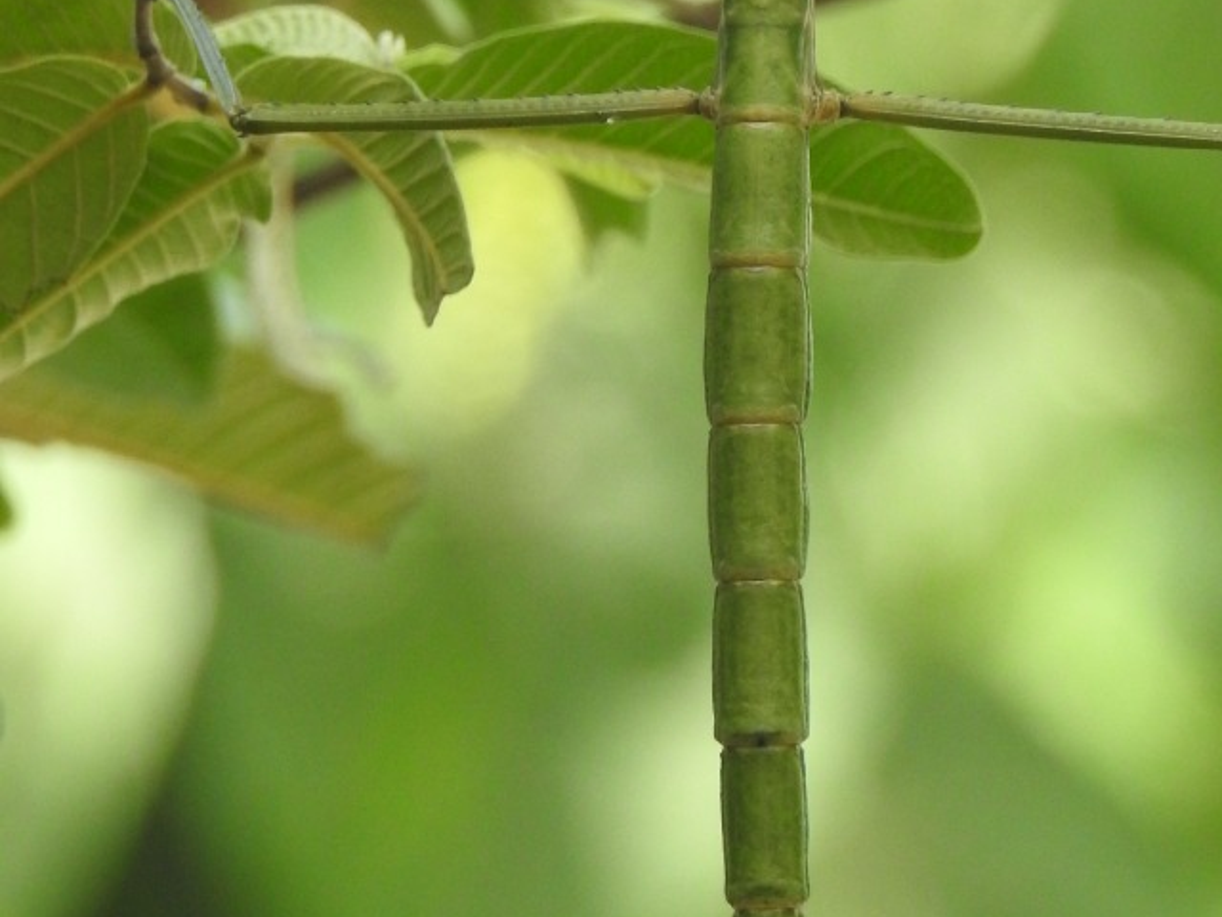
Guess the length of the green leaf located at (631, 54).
3.9 cm
